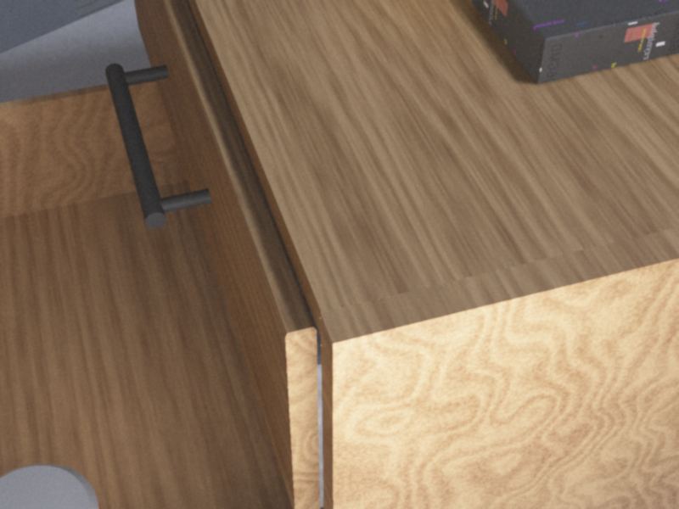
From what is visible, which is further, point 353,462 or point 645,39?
point 645,39

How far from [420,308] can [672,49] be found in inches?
7.87

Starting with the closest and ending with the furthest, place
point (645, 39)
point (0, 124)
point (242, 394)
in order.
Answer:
point (645, 39), point (242, 394), point (0, 124)

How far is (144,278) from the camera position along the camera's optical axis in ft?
2.54

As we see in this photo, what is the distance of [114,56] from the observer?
3.311ft

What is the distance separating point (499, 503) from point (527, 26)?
0.22 m

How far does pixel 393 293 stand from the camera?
1.201 ft

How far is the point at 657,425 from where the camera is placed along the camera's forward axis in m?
0.47

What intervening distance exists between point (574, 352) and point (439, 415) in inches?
2.33

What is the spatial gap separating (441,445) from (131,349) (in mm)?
362

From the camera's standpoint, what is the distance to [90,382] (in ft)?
2.32

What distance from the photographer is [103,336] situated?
73.5 centimetres

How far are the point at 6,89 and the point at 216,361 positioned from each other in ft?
1.36

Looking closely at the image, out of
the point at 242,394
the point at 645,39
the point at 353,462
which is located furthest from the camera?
the point at 242,394

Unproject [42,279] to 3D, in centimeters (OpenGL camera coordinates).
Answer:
(-22.7, -1.9, -77.4)

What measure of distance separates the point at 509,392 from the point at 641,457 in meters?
0.12

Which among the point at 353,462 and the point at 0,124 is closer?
the point at 353,462

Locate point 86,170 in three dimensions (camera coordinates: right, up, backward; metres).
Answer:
(-0.204, 0.067, -0.813)

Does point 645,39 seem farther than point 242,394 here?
No

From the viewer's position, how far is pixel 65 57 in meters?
1.01

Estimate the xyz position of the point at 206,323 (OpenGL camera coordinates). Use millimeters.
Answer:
(-98, -51, -744)

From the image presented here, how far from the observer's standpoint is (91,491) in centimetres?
51.1

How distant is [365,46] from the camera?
0.47m
